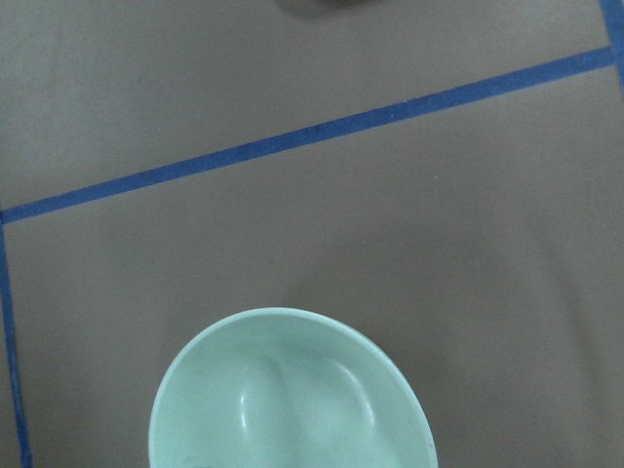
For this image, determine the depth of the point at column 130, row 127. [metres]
Roughly 0.295 metres.
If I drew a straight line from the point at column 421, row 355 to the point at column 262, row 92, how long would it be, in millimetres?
About 176 millimetres apart.
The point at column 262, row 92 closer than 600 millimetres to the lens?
yes
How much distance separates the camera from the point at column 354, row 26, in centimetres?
Maybe 25.5 centimetres.
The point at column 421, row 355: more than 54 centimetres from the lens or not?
no
